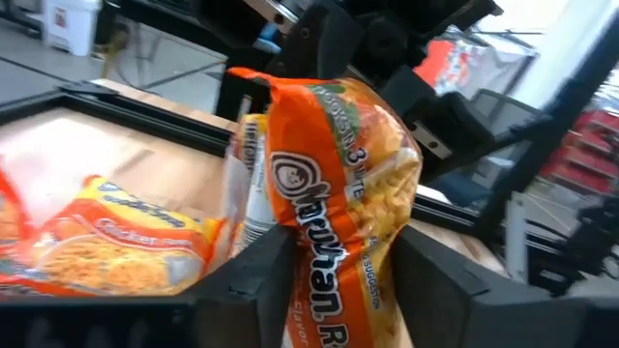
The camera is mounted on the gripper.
> Homework: given the wrist camera view, must the robot's hand move up or down to point directly at the orange Maruchan packet located at <344, 154>?
up
> What's the depth to the orange Maruchan packet located at <344, 154>?
around 0.088 m
